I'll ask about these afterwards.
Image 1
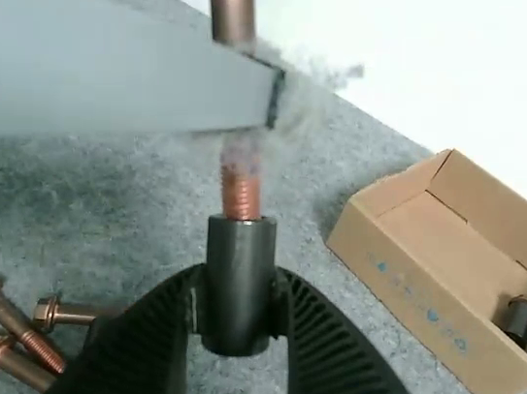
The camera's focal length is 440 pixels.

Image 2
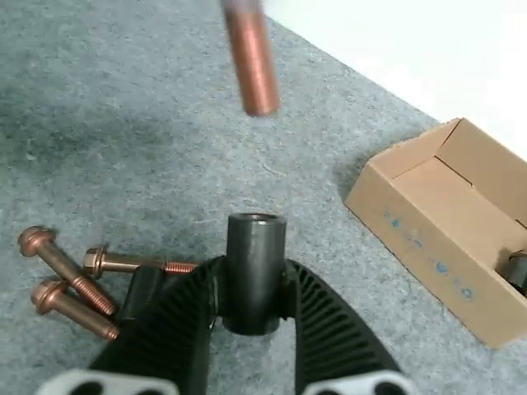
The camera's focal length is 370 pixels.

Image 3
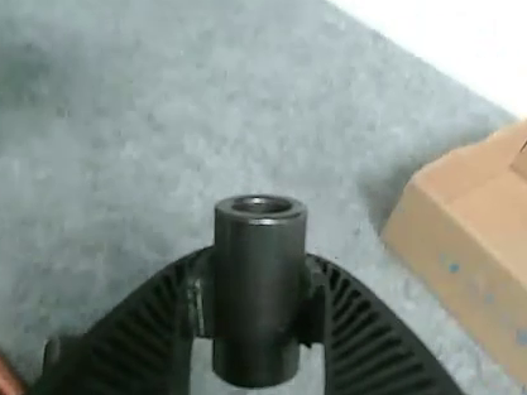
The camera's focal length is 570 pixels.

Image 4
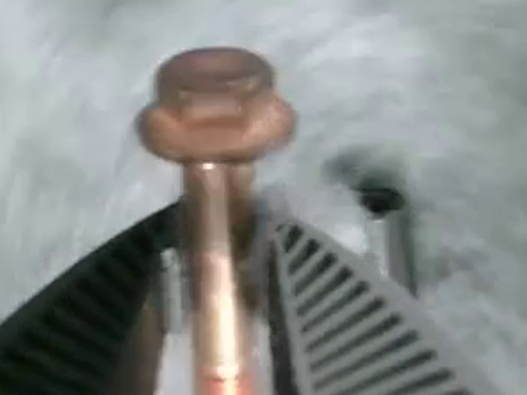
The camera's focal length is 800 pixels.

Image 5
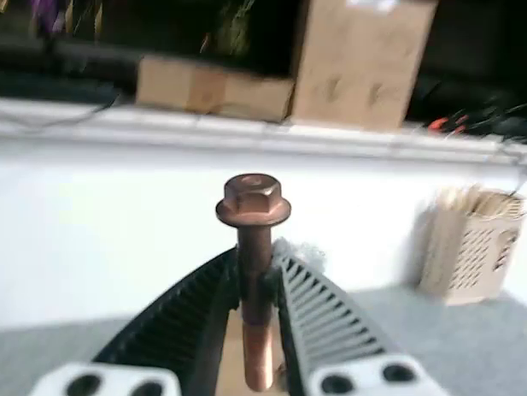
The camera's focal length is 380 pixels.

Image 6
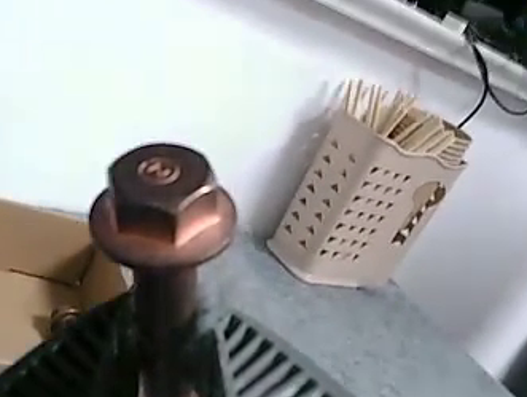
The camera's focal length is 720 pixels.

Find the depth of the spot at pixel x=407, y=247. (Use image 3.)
I'd say 12.2 inches.

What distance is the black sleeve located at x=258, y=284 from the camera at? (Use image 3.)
The black sleeve located at x=258, y=284 sits about 4.4 inches away.

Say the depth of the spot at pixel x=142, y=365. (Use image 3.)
That's 3.6 inches.

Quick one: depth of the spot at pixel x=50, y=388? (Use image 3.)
Around 3.4 inches.

